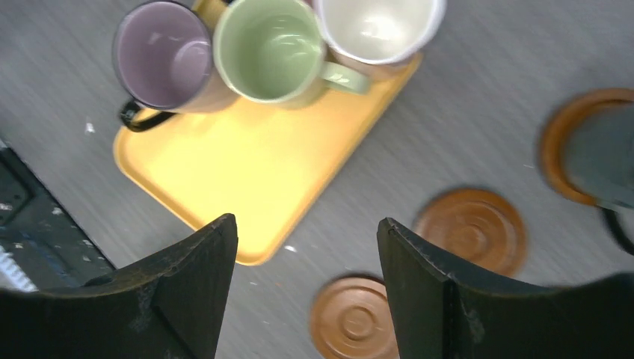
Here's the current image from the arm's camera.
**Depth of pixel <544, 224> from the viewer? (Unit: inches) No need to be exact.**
13 in

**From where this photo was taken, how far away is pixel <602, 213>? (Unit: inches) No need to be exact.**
12 in

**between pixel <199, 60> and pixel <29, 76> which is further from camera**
pixel <29, 76>

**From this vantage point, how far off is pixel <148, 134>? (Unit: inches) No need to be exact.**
15 in

